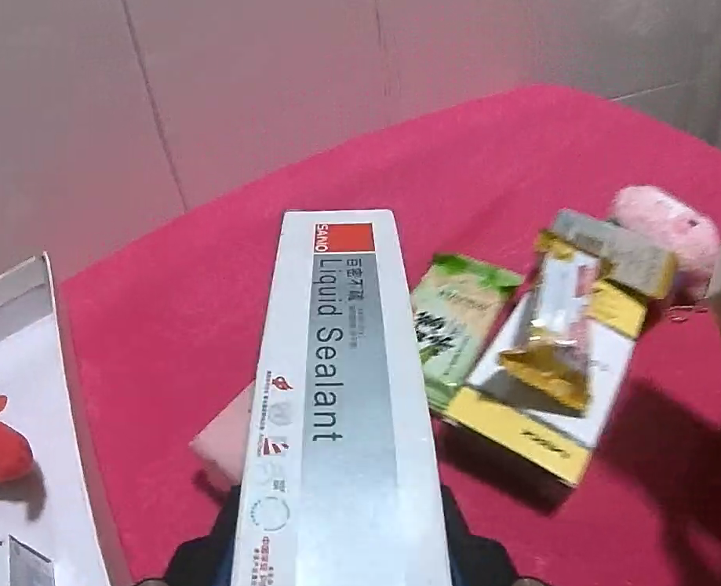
Query: Which of the flat yellow box or point column 299, row 147 is the shorter distance from the camera? Don't guess: give 'absent' if it isn't shown.
Result: flat yellow box
Query: I need to know which of point column 211, row 342 and the gold snack bag is farther from the camera. Don't guess: give 'absent' if it isn't shown.
Result: point column 211, row 342
Query: Point column 675, row 236: less than 12 in from camera? Write 1 for yes and 0 for no.
Result: 1
Query: Quick one: depth of the green pack? Use inches. Don't guess: give 'absent' if it isn't shown.
Result: 8.7
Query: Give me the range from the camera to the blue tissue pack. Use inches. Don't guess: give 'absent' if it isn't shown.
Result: absent
